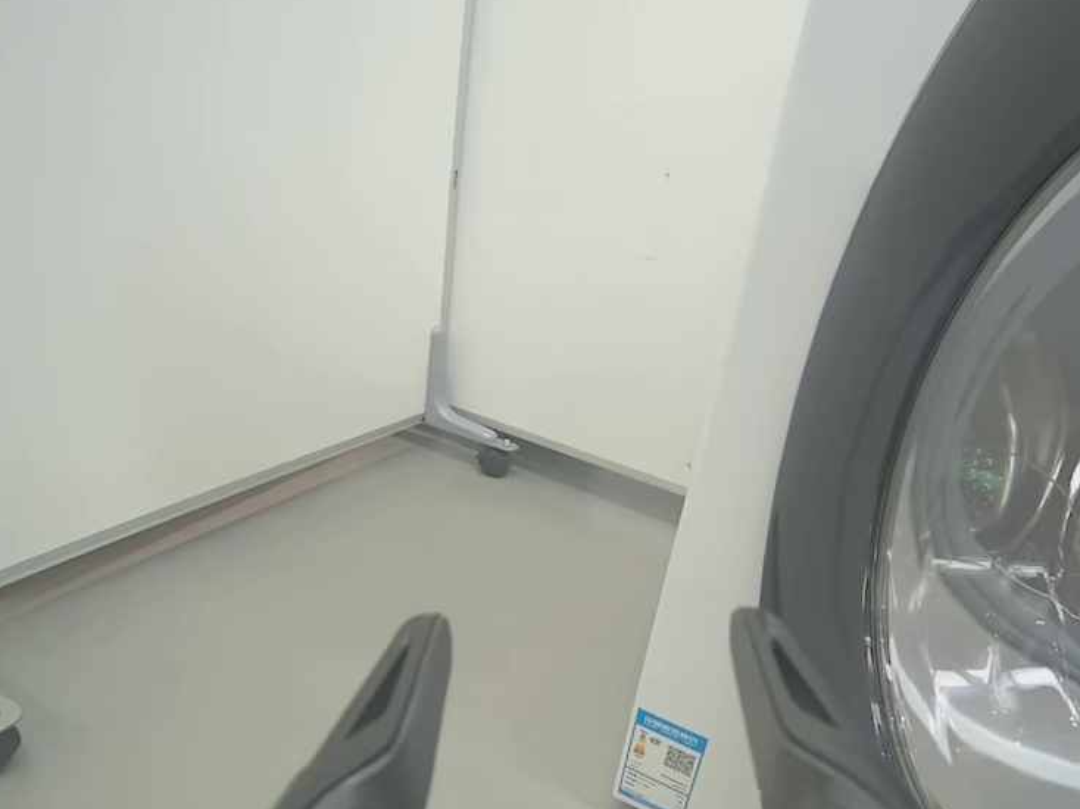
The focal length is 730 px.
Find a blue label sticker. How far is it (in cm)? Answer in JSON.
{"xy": [664, 745], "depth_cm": 59.3}
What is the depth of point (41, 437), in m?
0.697
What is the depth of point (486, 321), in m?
1.127
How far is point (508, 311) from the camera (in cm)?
110.4
